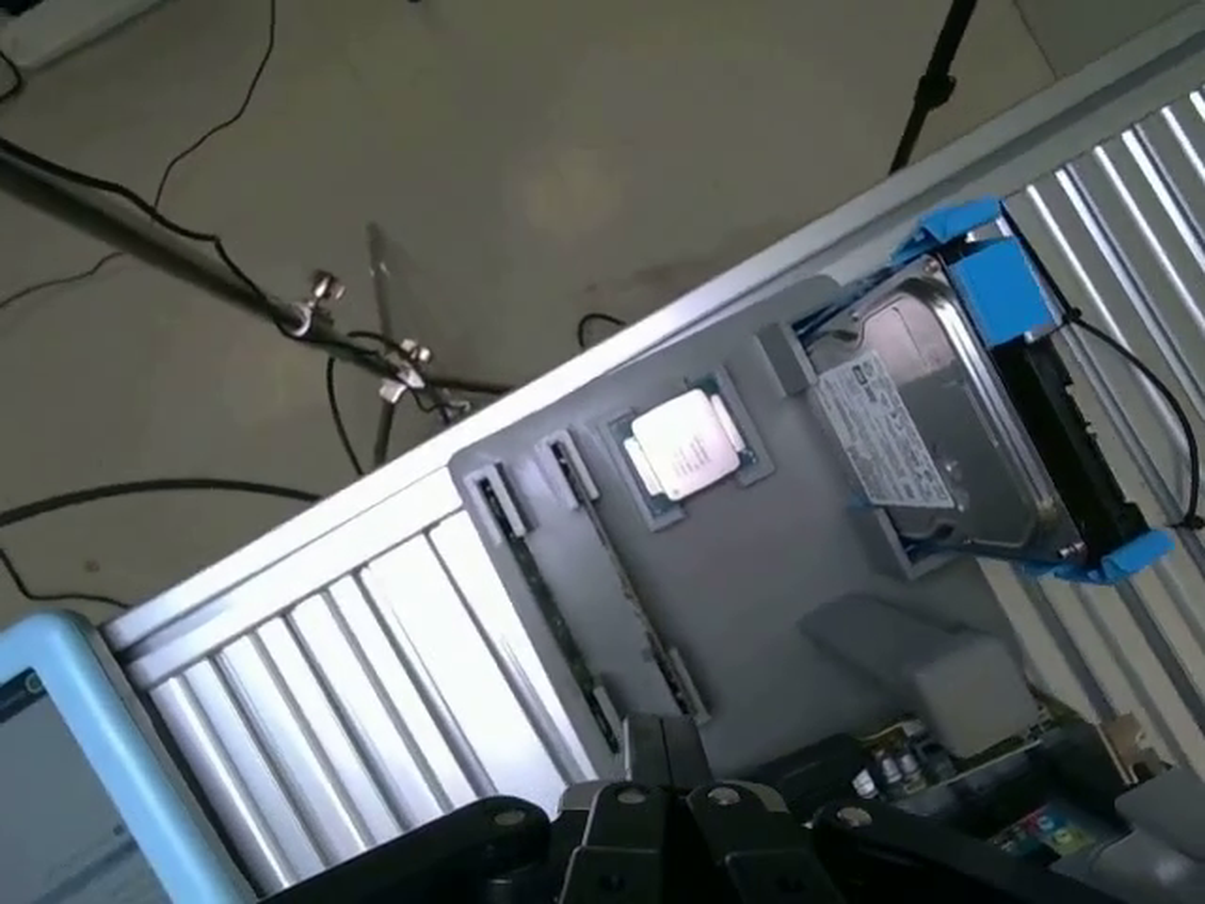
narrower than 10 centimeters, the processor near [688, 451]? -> Yep.
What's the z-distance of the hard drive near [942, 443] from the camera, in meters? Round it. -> Its depth is about 0.24 meters.
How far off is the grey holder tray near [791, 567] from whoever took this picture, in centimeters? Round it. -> It's about 35 centimeters away.
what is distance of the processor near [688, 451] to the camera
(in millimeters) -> About 340 millimeters from the camera.
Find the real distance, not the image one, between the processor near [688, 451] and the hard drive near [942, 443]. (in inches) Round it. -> Roughly 5 inches in a straight line.
